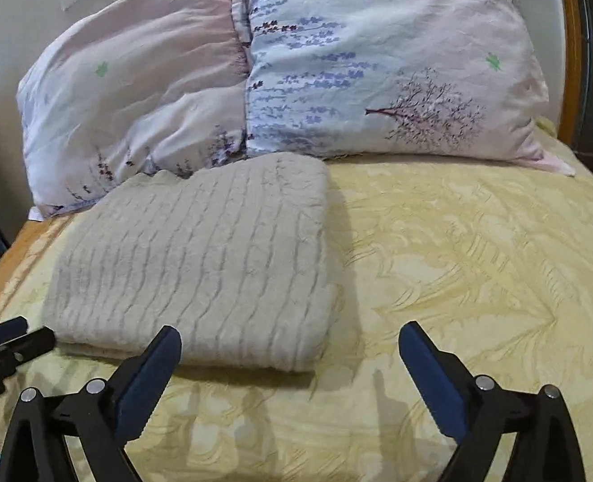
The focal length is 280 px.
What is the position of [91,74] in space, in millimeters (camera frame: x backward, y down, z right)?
(-257, -243, -290)

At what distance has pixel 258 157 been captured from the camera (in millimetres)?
261

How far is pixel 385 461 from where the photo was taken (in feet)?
0.31

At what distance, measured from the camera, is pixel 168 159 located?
1.109 feet

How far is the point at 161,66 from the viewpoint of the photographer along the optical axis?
0.28 metres

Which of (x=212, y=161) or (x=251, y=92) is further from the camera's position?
(x=212, y=161)

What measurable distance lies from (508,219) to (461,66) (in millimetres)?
172

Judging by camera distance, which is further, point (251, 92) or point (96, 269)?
point (251, 92)

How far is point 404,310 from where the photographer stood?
16.0 cm

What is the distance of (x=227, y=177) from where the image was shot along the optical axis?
23.2 cm

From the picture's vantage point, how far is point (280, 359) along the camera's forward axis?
0.378 ft

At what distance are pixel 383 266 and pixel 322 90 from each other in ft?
0.67

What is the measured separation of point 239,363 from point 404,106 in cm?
28.3

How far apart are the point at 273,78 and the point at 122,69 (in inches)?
8.49

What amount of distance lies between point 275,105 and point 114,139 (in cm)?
24.9

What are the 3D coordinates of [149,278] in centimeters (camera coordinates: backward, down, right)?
(-15.8, 2.4, -9.4)

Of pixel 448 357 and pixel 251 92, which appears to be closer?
pixel 448 357

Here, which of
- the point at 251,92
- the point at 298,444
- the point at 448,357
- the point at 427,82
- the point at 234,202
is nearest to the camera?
the point at 448,357

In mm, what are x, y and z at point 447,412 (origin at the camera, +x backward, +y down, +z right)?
(-64, 52, 47)

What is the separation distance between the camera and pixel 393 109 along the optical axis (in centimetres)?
26.0

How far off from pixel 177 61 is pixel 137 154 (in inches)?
5.66

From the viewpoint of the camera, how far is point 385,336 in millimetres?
149

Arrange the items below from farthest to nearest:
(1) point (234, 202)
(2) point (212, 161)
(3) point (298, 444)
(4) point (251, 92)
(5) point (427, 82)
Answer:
(2) point (212, 161), (4) point (251, 92), (5) point (427, 82), (1) point (234, 202), (3) point (298, 444)
